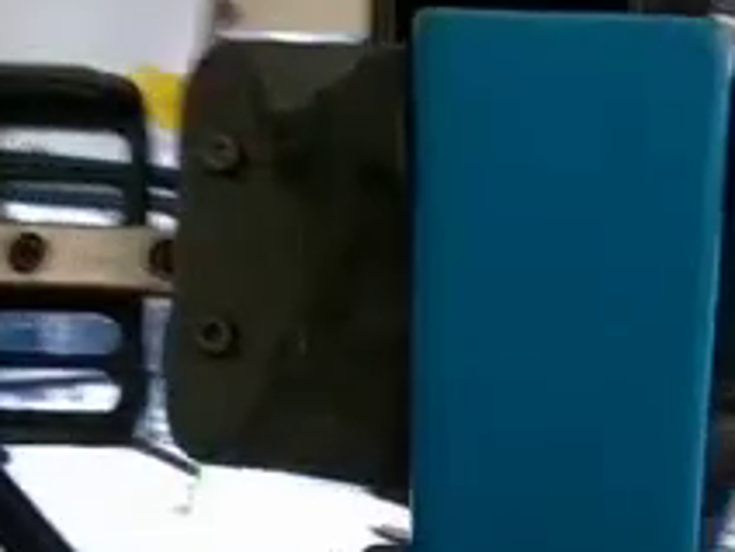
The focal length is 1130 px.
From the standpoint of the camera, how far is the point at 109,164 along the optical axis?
17.8cm

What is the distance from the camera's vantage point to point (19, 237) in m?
0.175

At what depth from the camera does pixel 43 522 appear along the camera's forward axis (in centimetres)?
48.6

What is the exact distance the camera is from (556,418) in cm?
9.6

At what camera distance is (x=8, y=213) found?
183 mm

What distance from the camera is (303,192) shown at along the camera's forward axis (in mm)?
153

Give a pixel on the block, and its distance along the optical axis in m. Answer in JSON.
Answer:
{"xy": [566, 428], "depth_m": 0.096}

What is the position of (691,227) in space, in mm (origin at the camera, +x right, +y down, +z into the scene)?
(27, -4, 93)

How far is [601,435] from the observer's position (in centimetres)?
9.5

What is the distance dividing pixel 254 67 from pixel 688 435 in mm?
87

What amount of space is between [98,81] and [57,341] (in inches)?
1.55

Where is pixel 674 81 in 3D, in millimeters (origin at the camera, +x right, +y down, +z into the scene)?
(25, -16, 92)

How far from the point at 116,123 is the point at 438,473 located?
0.318ft

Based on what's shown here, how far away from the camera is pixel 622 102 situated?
9.3cm
